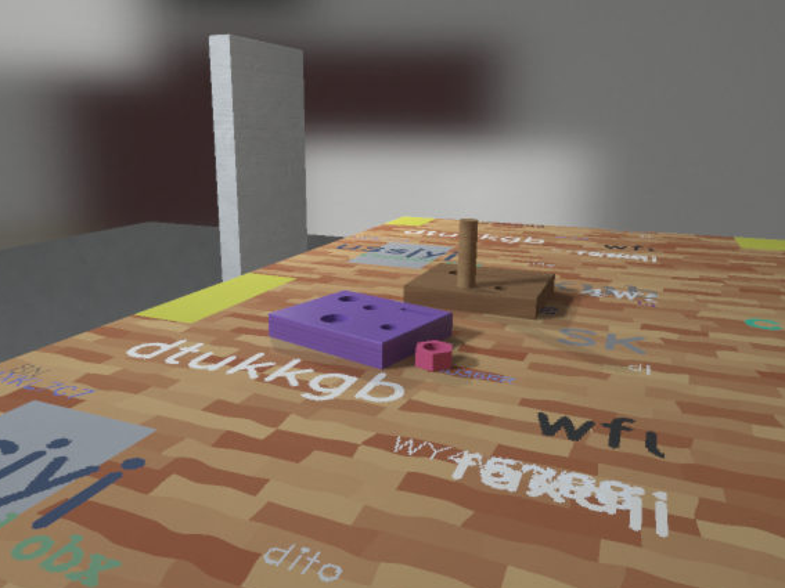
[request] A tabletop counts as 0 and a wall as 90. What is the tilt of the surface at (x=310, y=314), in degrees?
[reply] 0
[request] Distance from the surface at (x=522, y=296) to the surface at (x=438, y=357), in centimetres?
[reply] 10
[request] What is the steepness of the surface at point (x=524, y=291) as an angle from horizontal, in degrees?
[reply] 1
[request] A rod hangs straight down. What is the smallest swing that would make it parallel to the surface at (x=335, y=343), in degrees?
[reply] 0
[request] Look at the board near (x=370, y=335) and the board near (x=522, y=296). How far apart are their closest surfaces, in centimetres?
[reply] 3
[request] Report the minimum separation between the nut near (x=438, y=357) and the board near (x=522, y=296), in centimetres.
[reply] 8
